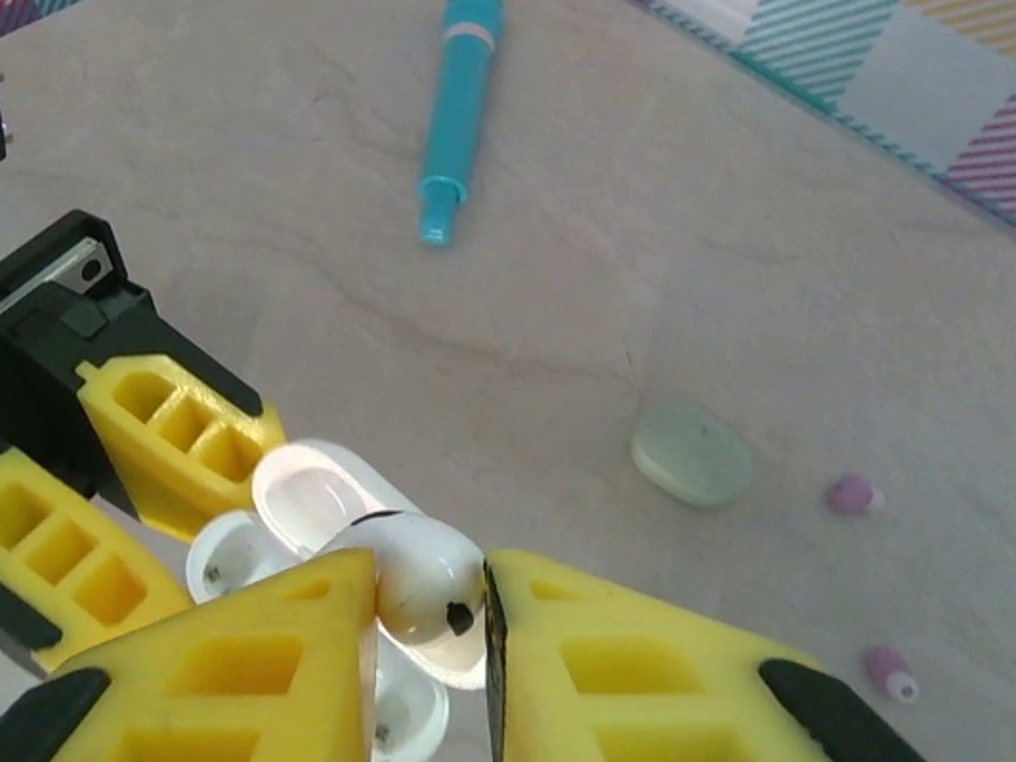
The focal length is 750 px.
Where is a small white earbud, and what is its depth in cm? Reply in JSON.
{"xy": [430, 570], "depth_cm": 8.8}
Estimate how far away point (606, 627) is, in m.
0.070
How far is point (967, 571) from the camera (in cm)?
36.7
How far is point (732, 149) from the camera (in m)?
0.522
